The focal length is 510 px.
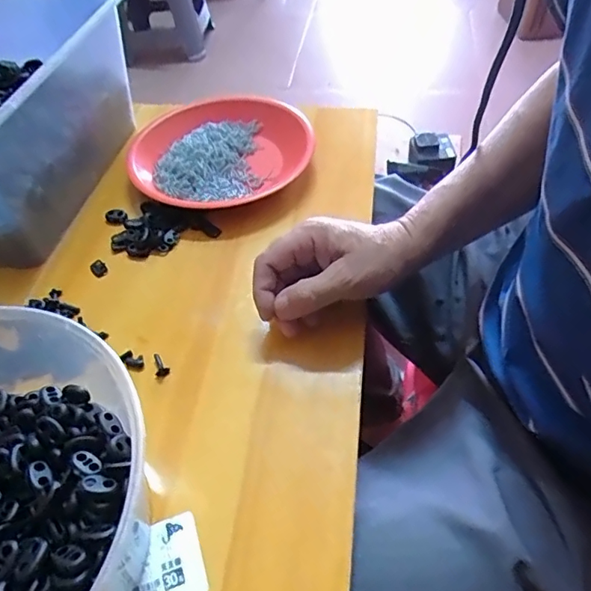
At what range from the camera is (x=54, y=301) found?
1.429ft

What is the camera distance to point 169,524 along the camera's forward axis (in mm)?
326

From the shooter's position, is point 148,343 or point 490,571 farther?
point 148,343

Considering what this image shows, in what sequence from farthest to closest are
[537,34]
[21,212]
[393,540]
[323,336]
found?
1. [537,34]
2. [21,212]
3. [323,336]
4. [393,540]

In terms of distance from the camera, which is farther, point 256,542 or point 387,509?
point 387,509

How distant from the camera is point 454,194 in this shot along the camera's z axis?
1.350 ft

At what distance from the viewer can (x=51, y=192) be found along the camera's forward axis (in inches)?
19.27

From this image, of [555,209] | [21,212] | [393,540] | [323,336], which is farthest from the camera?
[21,212]

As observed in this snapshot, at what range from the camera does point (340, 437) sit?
14.06 inches

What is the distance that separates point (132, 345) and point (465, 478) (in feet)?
0.915

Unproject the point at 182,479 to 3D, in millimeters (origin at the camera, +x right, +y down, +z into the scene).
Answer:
(-77, 126, 350)

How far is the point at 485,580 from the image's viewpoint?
0.322 m

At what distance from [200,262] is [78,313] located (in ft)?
0.370

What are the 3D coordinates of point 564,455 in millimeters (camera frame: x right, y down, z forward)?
(189, 113, 360)

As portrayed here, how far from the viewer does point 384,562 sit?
32.7 centimetres

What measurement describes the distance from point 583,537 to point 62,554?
32.1 cm

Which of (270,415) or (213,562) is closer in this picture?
(213,562)

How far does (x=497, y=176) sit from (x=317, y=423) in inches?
9.54

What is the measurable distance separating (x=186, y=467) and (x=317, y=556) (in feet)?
0.351

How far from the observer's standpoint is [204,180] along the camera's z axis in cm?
51.7

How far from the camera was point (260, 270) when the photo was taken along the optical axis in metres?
0.387

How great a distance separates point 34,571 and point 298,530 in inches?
5.87

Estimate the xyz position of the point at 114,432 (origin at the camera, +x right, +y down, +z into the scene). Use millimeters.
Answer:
(-115, 87, 326)
